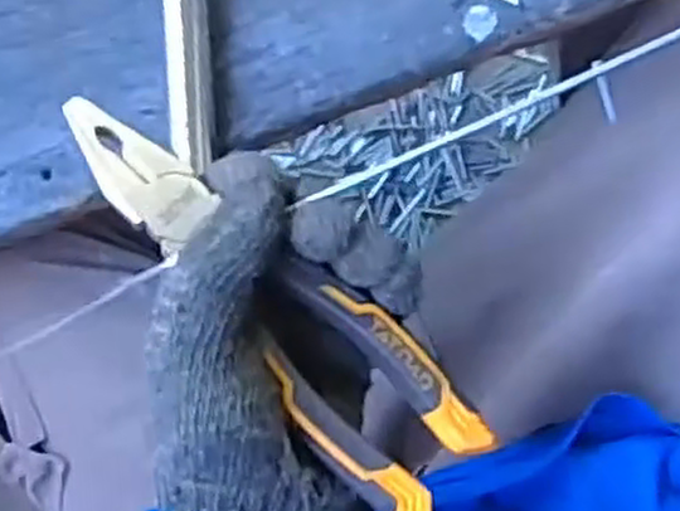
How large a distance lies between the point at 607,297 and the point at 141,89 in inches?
9.95

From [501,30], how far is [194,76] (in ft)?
0.501

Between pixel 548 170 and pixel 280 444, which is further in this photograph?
pixel 548 170

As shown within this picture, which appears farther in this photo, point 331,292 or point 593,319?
point 593,319

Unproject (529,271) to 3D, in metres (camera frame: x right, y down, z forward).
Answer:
(0.099, 0.008, 0.500)

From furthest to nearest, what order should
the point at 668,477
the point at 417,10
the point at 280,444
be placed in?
1. the point at 417,10
2. the point at 668,477
3. the point at 280,444

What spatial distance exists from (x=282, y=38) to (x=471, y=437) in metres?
0.238

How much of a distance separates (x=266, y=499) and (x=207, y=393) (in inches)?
1.82

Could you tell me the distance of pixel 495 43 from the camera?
0.479 meters

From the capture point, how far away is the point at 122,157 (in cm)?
35.2

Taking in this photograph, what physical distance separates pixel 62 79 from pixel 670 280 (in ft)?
1.061

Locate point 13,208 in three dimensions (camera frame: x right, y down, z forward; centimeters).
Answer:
(-17.2, -2.5, 50.9)

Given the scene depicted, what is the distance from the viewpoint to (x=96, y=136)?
352 millimetres

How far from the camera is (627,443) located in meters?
0.427

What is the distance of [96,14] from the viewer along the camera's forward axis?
0.508m

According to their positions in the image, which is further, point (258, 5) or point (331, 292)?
point (258, 5)

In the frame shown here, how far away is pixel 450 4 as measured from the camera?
47.3 cm

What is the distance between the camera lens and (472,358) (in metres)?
0.500

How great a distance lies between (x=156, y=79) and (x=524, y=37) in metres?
0.186

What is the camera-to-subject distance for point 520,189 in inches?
19.69

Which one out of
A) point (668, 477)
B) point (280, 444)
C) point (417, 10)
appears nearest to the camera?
point (280, 444)

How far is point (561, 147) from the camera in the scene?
498 millimetres

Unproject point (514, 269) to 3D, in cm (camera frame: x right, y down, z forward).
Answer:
(9.1, 0.8, 50.1)
